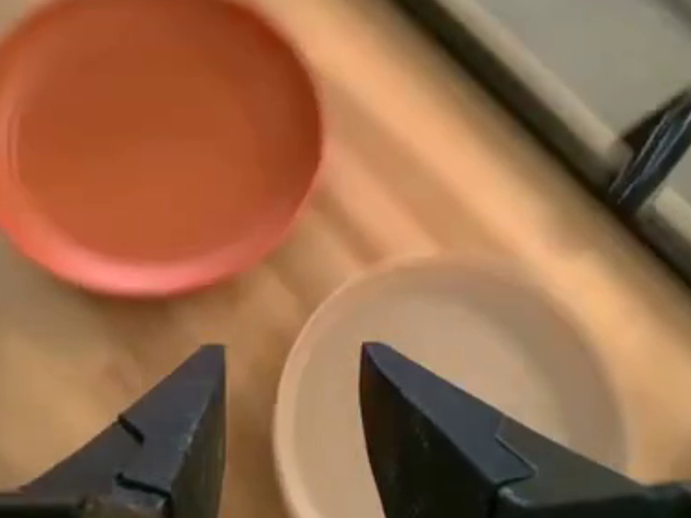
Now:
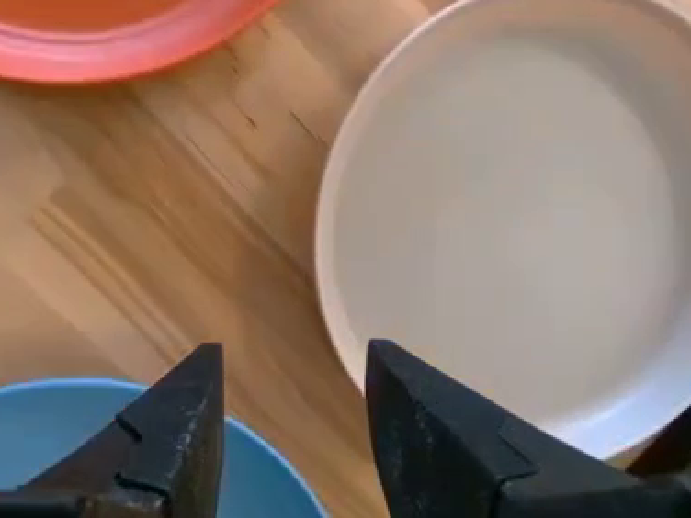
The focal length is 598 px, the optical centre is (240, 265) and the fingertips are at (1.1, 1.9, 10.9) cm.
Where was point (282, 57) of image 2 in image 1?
[265, 295]
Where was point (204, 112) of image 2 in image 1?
[211, 326]
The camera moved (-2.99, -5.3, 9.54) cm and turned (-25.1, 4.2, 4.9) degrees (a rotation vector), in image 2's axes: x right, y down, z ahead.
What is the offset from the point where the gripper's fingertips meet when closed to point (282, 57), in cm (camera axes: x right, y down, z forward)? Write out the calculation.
Same point in image 1: (265, 295)
Lens distortion: small
With the camera's turn undone = (265, 295) rotated by (25.1, -4.2, -4.9) degrees = (211, 20)
Parallax in x = 211 - 282 = -71 px
Pixels from centre = 211 - 240 = -29 px
Depth = (focal length * move right - pixels from centre * move ahead) / parallax = (598 * (-2.99) - (-29) * 9.54) / (-71) = (-1788.02 - (-276.66)) / (-71) = -1511.36 / (-71) = 21.3 cm
Right of the camera = (x - centre x) * depth / focal length = (282 - 240) * 21.3 / 598 = 1.5 cm
Down from the camera = (y - centre y) * depth / focal length = (57 - 265) * 21.3 / 598 = -7.4 cm
Offset = (right, down, depth) - fingertips = (1.5, -7.4, 21.3) - (1.1, 1.9, 10.9) = (0.4, -9.3, 10.4) cm
Would closing now pinch that exact spot? no
